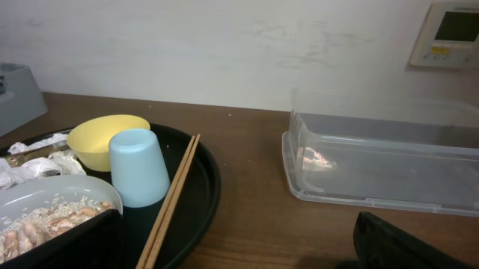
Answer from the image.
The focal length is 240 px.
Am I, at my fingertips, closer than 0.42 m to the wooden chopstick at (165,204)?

Yes

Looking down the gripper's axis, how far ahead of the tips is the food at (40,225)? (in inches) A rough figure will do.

5 in or so.

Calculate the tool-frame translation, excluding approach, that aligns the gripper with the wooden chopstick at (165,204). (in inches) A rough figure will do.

To line the gripper up with the wooden chopstick at (165,204) in its own frame, it should move 4 in left and 5 in down.

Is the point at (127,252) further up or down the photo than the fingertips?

In the photo, the point at (127,252) appears further down.

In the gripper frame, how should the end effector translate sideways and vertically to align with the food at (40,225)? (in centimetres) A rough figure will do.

Aligning the claw with the food at (40,225) in the tool frame takes 22 cm left and 14 cm down.

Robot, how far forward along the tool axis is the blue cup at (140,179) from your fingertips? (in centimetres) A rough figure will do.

The blue cup at (140,179): 18 cm.

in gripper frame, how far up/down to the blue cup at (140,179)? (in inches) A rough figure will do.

The TCP, moving up or down in the gripper frame to center on the blue cup at (140,179), needs to go 4 in down.

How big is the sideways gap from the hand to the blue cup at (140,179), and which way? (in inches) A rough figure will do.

Probably 5 in left.

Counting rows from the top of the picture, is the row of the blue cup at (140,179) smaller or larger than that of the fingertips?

The row number is smaller for the blue cup at (140,179).

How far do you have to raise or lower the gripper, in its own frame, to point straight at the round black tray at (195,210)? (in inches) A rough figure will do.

In the end effector's frame, the vertical correction needed to align with the round black tray at (195,210) is 6 in down.

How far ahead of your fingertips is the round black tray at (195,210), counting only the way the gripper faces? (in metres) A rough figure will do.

The round black tray at (195,210) is 0.18 m ahead.

